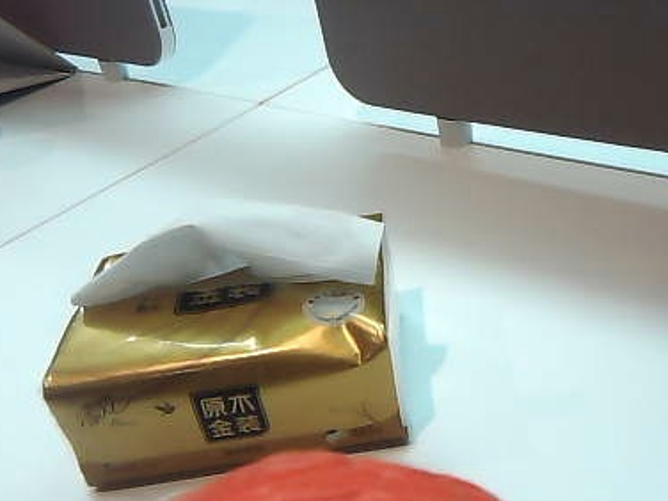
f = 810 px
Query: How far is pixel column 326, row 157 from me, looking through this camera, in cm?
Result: about 59.0 cm
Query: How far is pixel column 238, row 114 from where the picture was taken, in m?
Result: about 0.690 m
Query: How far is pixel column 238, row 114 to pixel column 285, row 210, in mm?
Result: about 381 mm
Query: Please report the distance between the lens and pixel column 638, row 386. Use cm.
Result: about 33.0 cm
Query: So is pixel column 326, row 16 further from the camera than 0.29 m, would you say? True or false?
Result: true
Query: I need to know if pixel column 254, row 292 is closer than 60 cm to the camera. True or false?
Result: true
